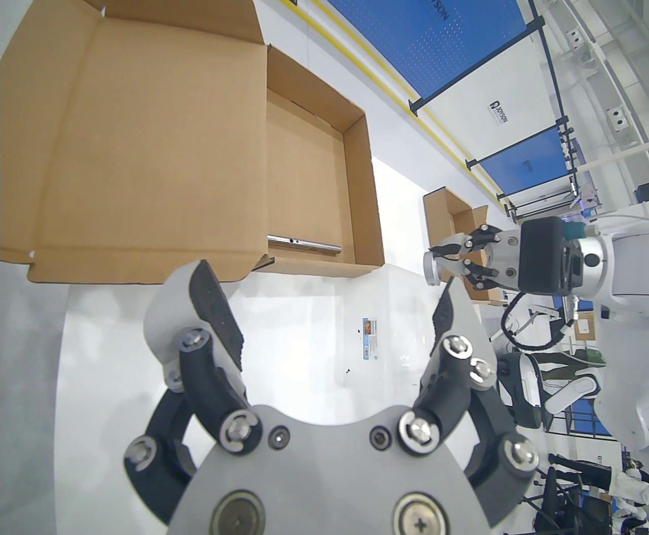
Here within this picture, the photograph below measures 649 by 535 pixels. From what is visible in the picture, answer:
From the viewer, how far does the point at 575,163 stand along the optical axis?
11.933ft

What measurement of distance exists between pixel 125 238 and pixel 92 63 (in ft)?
0.736

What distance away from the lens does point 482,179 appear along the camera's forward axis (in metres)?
4.124

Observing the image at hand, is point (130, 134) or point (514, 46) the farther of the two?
point (514, 46)

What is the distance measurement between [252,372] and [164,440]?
240 millimetres

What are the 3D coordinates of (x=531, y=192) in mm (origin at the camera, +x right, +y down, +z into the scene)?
(3978, -1481, 4540)

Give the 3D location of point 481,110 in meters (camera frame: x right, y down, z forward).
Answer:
(2.006, -2.065, 3.015)

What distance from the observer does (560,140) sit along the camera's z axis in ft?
10.928

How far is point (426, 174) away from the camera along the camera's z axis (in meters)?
2.533

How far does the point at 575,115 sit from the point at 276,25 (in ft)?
14.758

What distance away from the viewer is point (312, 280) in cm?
38.9

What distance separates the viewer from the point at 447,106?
2.941m

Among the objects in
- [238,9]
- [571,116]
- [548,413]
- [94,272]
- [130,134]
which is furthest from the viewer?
[571,116]

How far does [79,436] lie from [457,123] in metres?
4.176

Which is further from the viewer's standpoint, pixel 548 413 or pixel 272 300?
pixel 548 413

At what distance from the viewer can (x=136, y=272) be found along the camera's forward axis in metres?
0.188

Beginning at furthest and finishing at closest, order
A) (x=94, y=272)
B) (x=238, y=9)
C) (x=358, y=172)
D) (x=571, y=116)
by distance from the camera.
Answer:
(x=571, y=116) > (x=358, y=172) > (x=238, y=9) > (x=94, y=272)

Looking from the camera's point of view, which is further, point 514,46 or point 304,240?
point 514,46

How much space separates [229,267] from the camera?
231mm

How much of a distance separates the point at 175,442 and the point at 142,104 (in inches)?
13.58

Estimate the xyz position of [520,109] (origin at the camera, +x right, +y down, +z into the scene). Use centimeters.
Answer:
(253.5, -209.3, 297.9)

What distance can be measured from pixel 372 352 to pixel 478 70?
3.580 m

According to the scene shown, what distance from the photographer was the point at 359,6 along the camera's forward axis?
5.626 feet
